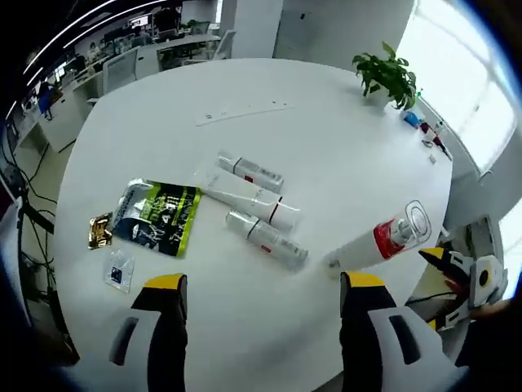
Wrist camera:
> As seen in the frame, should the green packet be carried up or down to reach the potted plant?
up
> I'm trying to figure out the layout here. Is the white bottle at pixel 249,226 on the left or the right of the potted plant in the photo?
left
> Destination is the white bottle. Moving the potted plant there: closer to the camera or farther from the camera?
closer
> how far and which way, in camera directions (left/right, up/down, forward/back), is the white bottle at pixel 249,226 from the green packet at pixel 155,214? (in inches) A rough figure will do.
right by 6 inches, down by 0 inches and back by 0 inches
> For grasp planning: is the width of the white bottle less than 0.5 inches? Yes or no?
no
